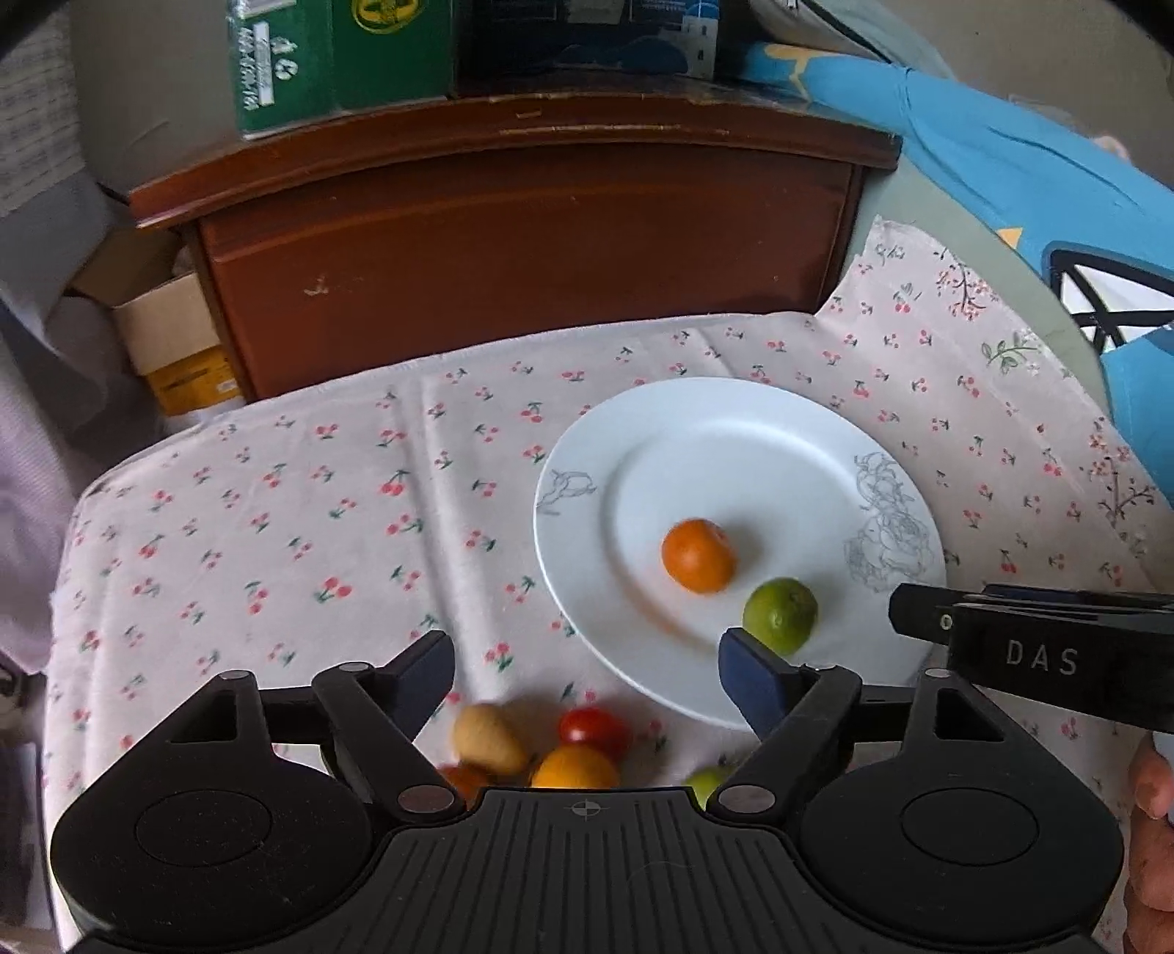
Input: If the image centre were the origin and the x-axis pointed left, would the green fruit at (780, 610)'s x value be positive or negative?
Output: negative
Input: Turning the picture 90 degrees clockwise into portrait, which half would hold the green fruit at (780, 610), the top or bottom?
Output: bottom
